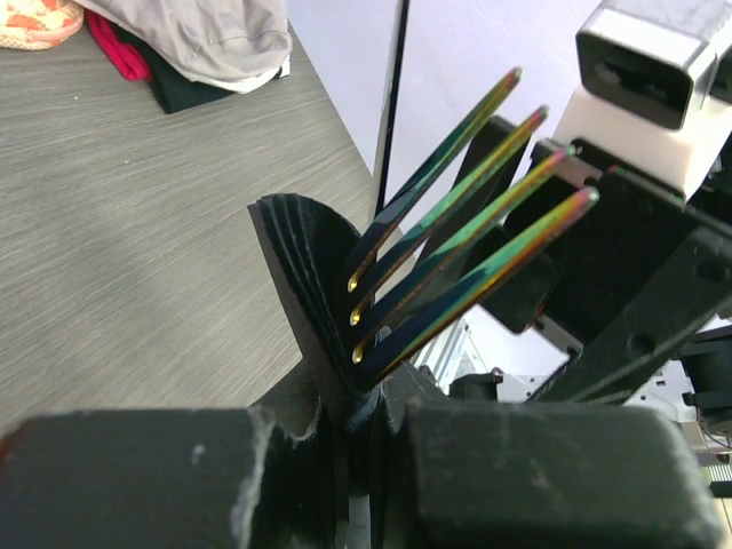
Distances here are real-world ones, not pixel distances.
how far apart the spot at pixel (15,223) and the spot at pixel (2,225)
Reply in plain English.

Approximately 0.8 centimeters.

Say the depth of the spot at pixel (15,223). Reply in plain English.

Roughly 32.2 centimeters from the viewpoint.

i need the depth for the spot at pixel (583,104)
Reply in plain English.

Roughly 18.5 centimeters from the viewpoint.

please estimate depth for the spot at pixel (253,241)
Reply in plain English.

The spot at pixel (253,241) sits about 50.8 centimeters away.

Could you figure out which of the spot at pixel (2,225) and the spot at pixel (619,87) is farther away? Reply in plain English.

The spot at pixel (2,225) is further away.

